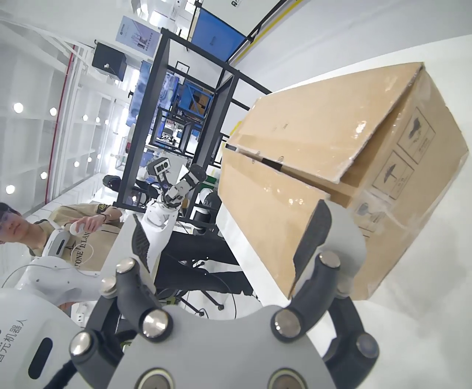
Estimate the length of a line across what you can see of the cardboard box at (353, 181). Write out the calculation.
Physical size ≈ 27.8 cm
Edge pixels: (294, 88), (401, 256)
Apparent size = √((401 - 294)² + (256 - 88)²) = 199 px
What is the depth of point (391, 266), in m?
0.227
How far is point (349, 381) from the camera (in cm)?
5.1
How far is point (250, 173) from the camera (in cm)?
28.0
